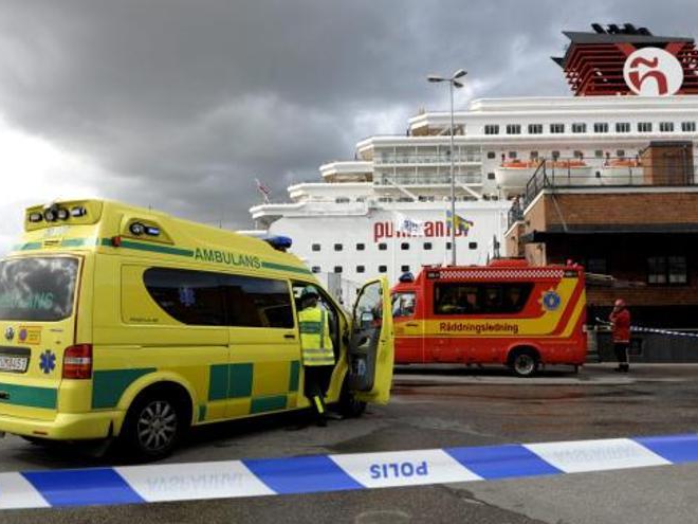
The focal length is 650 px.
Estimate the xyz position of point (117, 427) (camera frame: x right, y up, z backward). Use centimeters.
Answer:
(-192, -138, -554)

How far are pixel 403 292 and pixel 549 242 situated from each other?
24.2 ft

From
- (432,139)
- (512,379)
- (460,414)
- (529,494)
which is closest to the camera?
(529,494)

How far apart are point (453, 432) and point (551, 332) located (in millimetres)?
7627

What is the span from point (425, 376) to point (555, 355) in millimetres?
2883

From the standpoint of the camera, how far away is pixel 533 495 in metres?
4.74

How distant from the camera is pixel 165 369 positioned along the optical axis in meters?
5.94

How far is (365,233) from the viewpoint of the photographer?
45.7m

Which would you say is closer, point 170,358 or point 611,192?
point 170,358

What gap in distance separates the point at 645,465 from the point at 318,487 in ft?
7.59

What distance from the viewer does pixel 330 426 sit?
24.8 ft

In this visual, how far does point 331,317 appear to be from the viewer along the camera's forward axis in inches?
320

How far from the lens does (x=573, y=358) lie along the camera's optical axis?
13.9 metres

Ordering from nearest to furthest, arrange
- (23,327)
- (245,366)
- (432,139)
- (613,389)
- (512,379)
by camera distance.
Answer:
(23,327) → (245,366) → (613,389) → (512,379) → (432,139)

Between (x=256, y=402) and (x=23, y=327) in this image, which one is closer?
(x=23, y=327)

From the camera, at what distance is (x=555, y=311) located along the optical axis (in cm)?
1394

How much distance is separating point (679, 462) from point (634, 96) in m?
54.5

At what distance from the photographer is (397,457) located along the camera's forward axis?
15.1 ft

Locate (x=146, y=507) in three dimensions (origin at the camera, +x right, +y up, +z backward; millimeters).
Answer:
(-1415, -1721, -4650)

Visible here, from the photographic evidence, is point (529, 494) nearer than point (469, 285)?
Yes

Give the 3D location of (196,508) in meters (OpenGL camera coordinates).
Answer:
(-1.06, -1.72, -4.59)

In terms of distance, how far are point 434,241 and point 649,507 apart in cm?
4098

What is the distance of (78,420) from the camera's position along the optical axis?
5304mm
